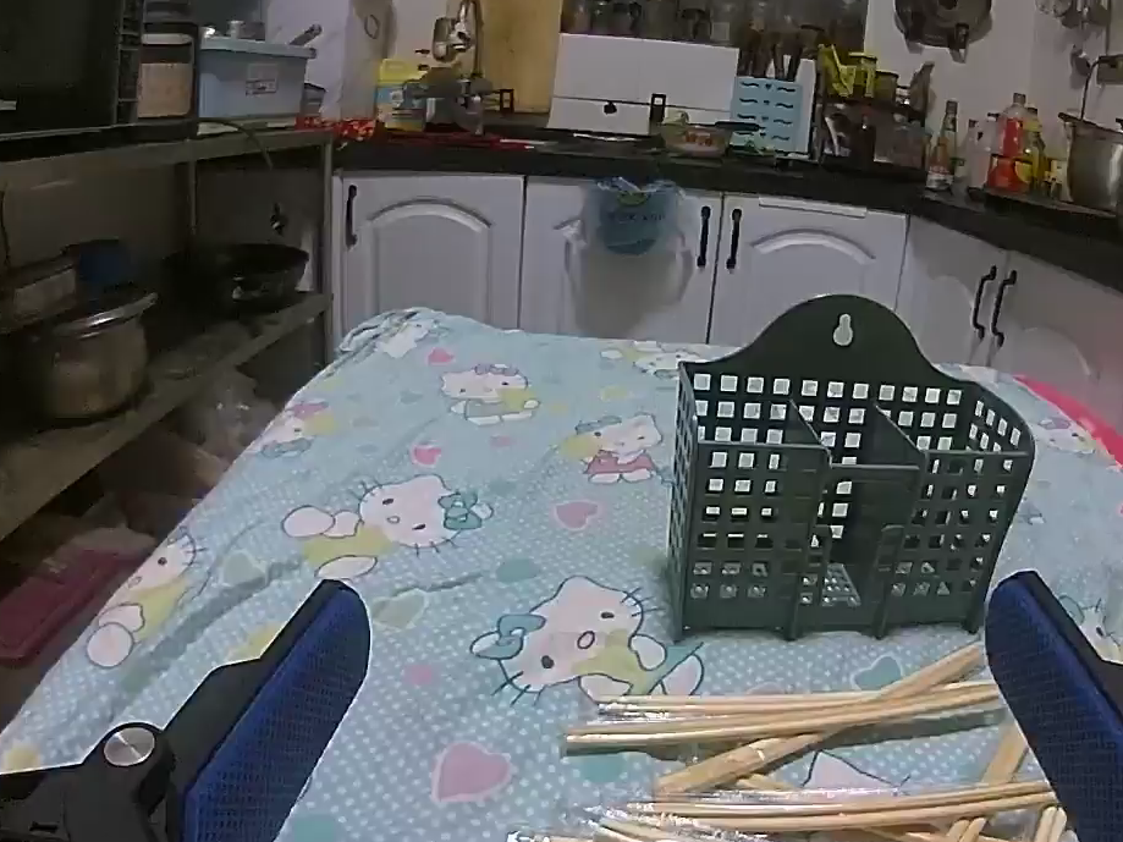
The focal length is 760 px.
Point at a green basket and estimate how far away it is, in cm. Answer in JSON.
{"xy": [846, 483], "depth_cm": 34.8}
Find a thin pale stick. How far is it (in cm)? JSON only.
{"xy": [764, 753], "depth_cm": 27.8}
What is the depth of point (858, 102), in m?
1.872
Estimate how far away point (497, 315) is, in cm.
158.5
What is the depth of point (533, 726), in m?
0.289
